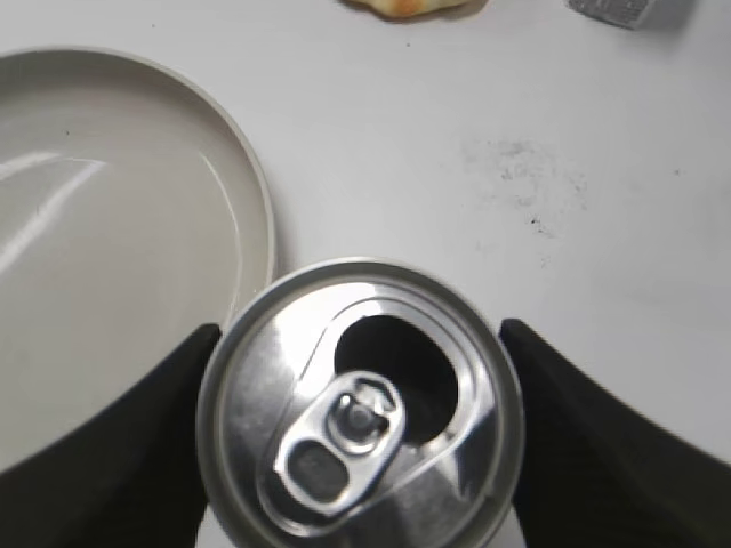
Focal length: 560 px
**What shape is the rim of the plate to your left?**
Round, with a curved edge

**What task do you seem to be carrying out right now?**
I seem to be gripping an opened drink can to pick it up or put it down.

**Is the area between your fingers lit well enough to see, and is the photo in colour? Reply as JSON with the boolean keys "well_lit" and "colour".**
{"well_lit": true, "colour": true}

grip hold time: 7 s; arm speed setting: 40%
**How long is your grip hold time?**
The grip hold time is 7 s.

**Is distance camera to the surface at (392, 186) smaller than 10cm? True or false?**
false

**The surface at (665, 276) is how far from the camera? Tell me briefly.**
25.3cm.

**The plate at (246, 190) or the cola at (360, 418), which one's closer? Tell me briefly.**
The cola, by the look of it.

